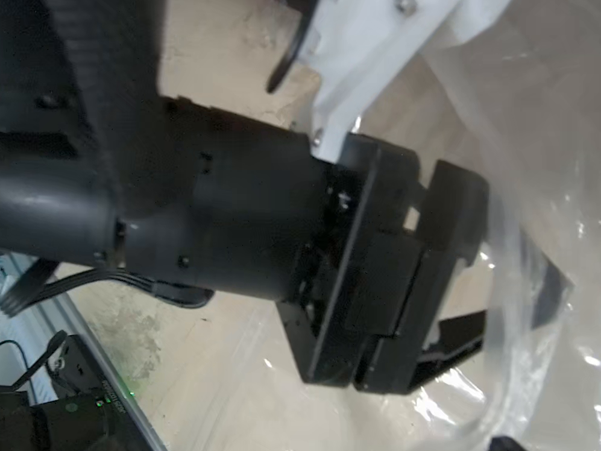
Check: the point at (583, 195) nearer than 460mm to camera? yes
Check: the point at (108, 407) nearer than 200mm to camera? no
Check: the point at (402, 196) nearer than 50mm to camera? no
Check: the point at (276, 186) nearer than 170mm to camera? yes
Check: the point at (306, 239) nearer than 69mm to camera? no
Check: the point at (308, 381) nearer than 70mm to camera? no
